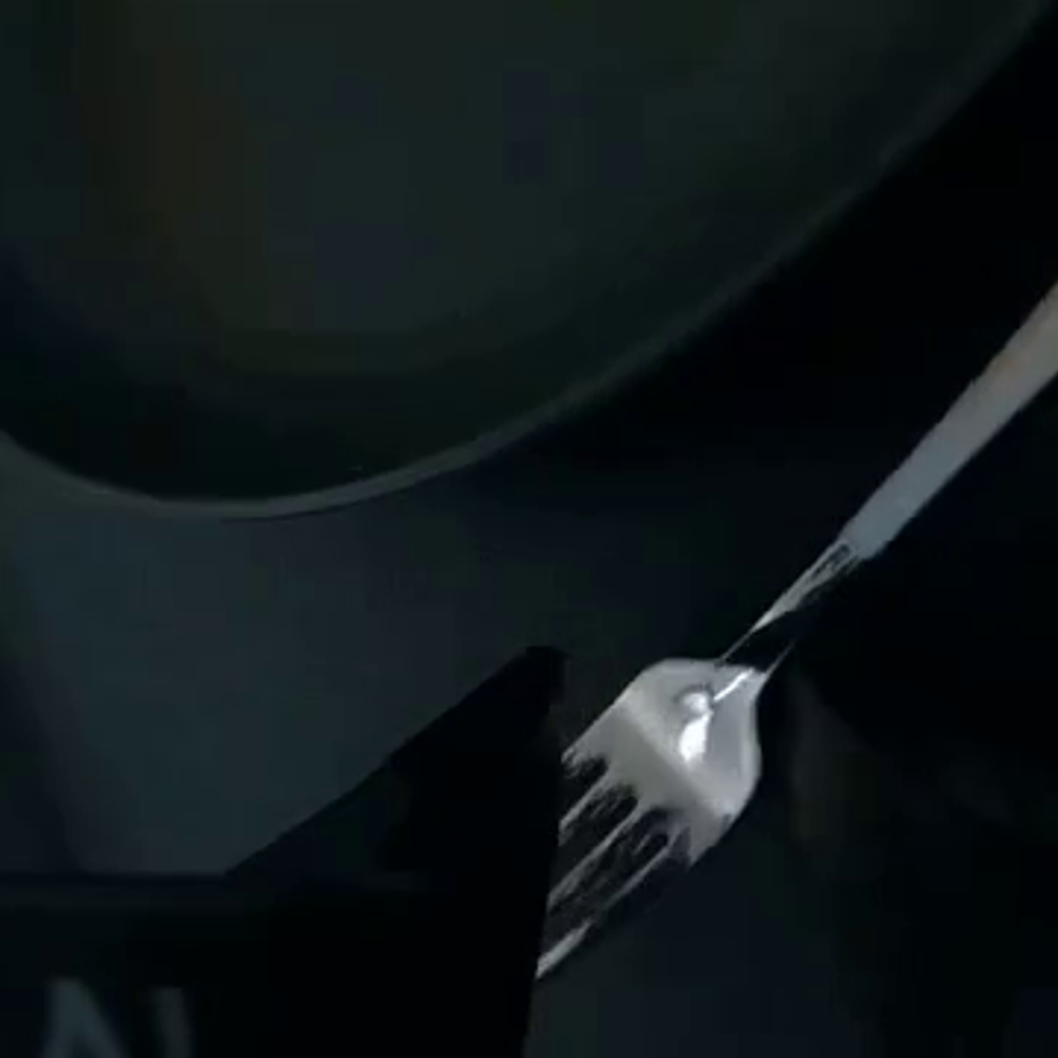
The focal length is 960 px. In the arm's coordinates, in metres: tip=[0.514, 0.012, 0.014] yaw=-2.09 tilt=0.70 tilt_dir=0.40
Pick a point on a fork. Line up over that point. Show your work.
Fork: at (921, 501)
Spot straight below the gripper: (719, 697)
Offset right in the image ≈ 0.024 m
Offset up in the image ≈ 0.023 m
Image right, in the arm's axes = (cos(yaw), sin(yaw)) = (cos(-2.09), sin(-2.09)) = (-0.496, -0.868)
Image up, in the arm's axes = (-sin(yaw), cos(yaw)) = (0.868, -0.496)
Move = offset right * image right + offset up * image up = 0.024 * (-0.496, -0.868) + 0.023 * (0.868, -0.496) = (0.008, -0.032) m
New position = tip + move = (0.514, 0.012) + (0.008, -0.032) = (0.522, -0.020) m
Distance to move = sqrt(0.008^2 + (-0.032)^2) = 0.033 m
Lined up to begin with (within 0.02 m)? 0.033 >= 0.02, so no
